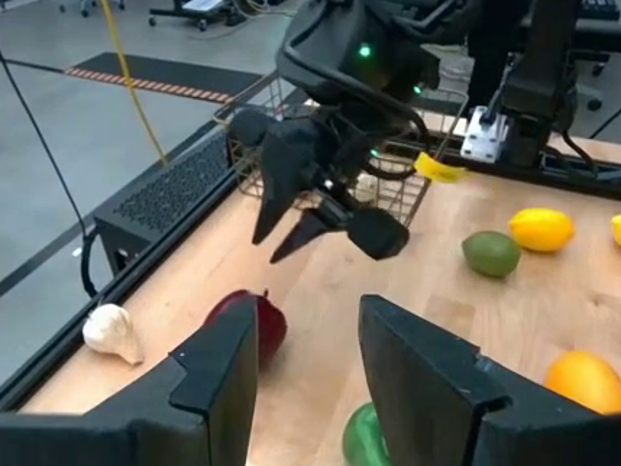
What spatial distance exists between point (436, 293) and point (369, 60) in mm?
291

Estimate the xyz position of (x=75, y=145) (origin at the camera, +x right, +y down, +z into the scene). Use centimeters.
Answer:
(-130.4, -48.7, 249.4)

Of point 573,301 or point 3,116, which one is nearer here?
point 573,301

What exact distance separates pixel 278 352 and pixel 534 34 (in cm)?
48.0

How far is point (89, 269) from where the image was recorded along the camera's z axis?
54.67 inches

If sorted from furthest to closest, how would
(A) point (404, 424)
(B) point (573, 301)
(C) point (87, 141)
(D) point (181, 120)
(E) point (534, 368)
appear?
(D) point (181, 120), (C) point (87, 141), (B) point (573, 301), (E) point (534, 368), (A) point (404, 424)

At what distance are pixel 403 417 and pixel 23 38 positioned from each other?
4.982 m

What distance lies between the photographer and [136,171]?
228.9cm

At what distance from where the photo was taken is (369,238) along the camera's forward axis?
37.4cm

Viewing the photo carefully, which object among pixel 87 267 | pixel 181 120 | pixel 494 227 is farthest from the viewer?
pixel 181 120

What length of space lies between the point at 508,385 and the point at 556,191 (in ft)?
2.307

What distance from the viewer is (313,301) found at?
0.511m

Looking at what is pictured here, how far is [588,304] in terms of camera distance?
1.711ft

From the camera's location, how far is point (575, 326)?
1.632ft

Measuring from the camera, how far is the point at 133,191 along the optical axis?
1.157m

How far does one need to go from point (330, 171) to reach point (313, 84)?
69mm

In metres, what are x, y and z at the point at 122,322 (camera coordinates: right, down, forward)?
(-0.181, 0.085, 0.431)

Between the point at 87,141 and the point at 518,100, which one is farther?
the point at 87,141

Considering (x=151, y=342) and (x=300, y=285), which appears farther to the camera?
(x=300, y=285)

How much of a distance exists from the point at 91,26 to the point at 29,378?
15.202 feet

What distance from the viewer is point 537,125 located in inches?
26.78

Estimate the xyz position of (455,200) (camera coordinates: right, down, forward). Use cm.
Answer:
(19.7, -4.4, 66.8)

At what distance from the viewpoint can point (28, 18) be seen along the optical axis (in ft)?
14.600
